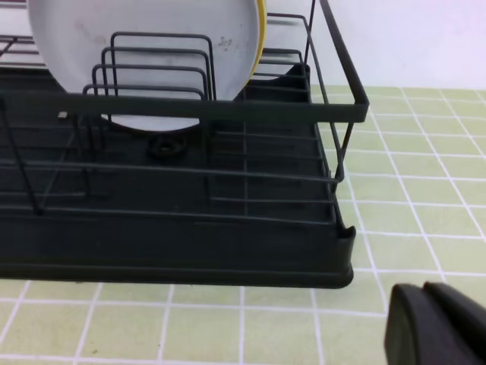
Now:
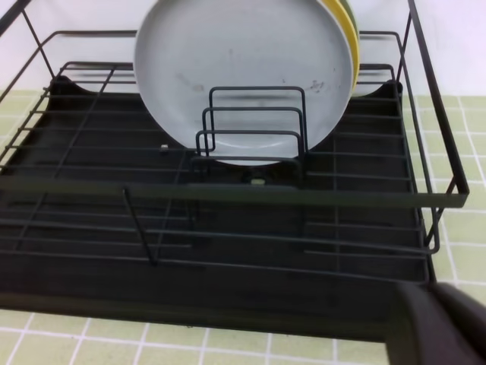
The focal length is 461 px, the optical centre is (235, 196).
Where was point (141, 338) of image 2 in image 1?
[20, 295]
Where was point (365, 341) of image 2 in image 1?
[274, 287]
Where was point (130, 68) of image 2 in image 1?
[32, 41]
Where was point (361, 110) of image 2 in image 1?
[270, 89]
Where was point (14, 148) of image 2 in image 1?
out of view
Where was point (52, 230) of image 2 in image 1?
out of view
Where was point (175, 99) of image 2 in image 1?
[75, 52]
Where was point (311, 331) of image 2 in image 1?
[217, 279]
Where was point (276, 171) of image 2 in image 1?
[184, 137]
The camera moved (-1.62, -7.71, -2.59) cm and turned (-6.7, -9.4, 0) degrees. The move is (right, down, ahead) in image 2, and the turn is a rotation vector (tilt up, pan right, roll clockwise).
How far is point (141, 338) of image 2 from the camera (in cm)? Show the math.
Match in image 1: (20, 295)
Lens distortion: small
Without the rotation = (20, 295) rotated by (6.7, 9.4, 0) degrees = (109, 236)
Shift in y = 236 - 338 = -102 px
Pixels from centre = 236 - 196 = 40 px
Depth = (focal length * move down - pixels from centre * move ahead) / shift = (461 * (-7.71) - 40 * (-2.59)) / (-102) = (-3554.31 - (-103.6)) / (-102) = -3450.71 / (-102) = 33.8 cm
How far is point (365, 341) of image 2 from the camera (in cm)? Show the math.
Match in image 1: (274, 287)
Lens distortion: small
Without the rotation = (274, 287) rotated by (6.7, 9.4, 0) degrees = (351, 234)
Shift in y = 234 - 341 = -107 px
Pixels from centre = 234 - 196 = 38 px
Depth = (focal length * move down - pixels from centre * move ahead) / shift = (461 * (-7.71) - 38 * (-2.59)) / (-107) = (-3554.31 - (-98.42)) / (-107) = -3455.89 / (-107) = 32.3 cm
